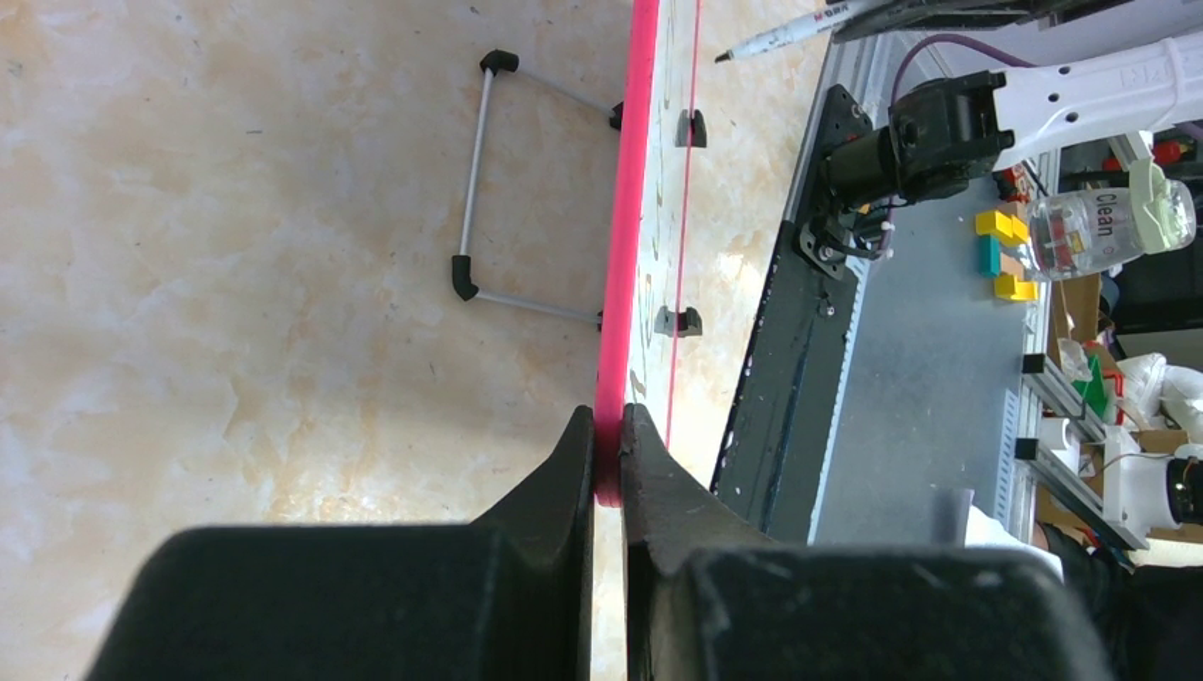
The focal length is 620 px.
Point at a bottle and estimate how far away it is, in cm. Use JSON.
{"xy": [1095, 227], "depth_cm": 81.5}
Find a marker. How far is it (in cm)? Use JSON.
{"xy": [790, 34], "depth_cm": 28.0}
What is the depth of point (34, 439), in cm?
23.7
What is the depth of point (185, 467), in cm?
26.5
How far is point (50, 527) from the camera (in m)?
0.237
